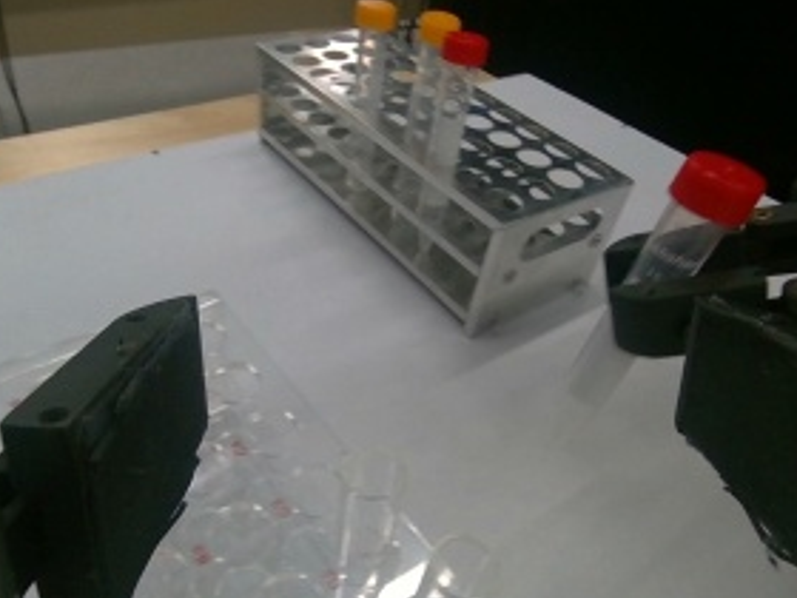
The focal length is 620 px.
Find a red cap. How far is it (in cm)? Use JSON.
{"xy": [715, 186], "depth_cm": 15.8}
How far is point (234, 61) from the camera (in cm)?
240.0
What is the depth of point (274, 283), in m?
0.348
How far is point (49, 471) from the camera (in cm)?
6.4
